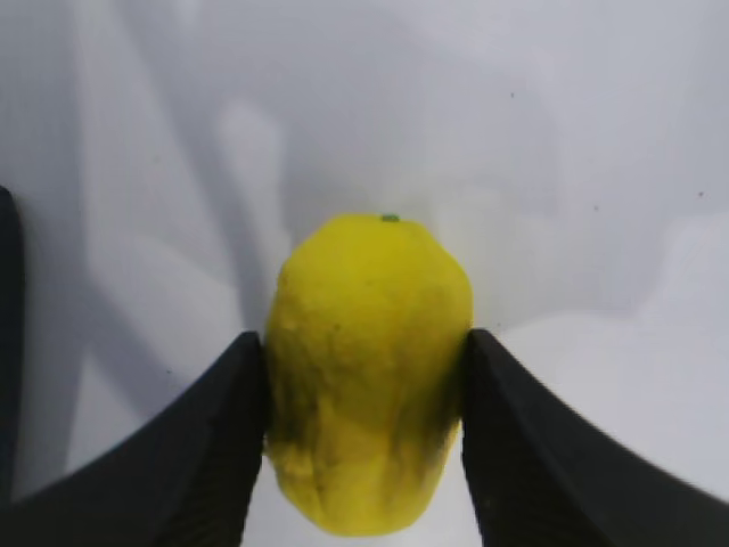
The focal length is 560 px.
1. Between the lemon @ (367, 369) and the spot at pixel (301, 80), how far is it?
Around 3.3 inches.
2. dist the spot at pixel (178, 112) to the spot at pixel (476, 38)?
Around 3.3 inches.
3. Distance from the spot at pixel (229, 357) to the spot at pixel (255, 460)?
Around 0.8 inches.
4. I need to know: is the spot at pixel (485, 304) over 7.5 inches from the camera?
Nope.
